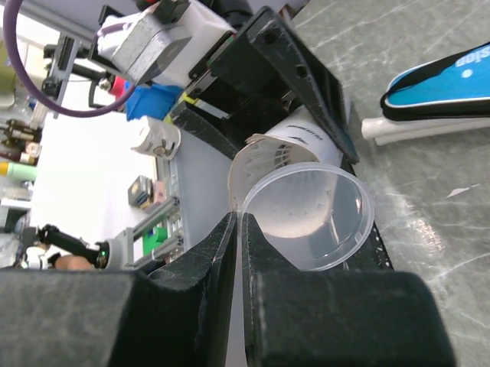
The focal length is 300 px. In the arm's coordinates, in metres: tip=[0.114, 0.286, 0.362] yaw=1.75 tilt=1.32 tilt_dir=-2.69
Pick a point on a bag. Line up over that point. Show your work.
Bag: pixel (448, 87)
Spot straight below the gripper: (298, 230)
Offset right in the picture: about 0.052 m
Offset up in the picture: about 0.199 m
Picture right, in the arm's axes = (cos(yaw), sin(yaw)) = (cos(1.75), sin(1.75)) = (-0.178, 0.984)
Picture up, in the arm's axes = (-sin(yaw), cos(yaw)) = (-0.984, -0.178)
Move = offset right * picture right + offset up * picture up = 0.052 * (-0.178, 0.984) + 0.199 * (-0.984, -0.178) = (-0.205, 0.016) m
Goal = tip + move = (0.114, 0.286) + (-0.205, 0.016) = (-0.091, 0.302) m
Length of the move = sqrt((-0.205)^2 + 0.016^2) = 0.206 m
Lined up before the move (within 0.02 m)? 0.206 >= 0.02, so no
